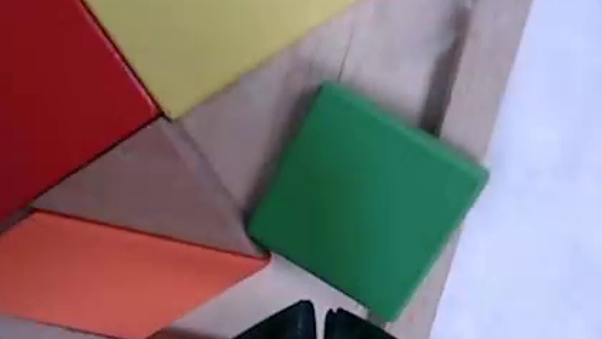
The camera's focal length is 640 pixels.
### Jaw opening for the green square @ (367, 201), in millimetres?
40

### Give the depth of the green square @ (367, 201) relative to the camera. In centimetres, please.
13.4

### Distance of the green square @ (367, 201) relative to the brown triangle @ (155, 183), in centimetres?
4.4

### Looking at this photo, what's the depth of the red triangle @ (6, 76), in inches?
5.0

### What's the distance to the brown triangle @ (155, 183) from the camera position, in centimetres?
13.4

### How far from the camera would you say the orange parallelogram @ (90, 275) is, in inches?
5.6

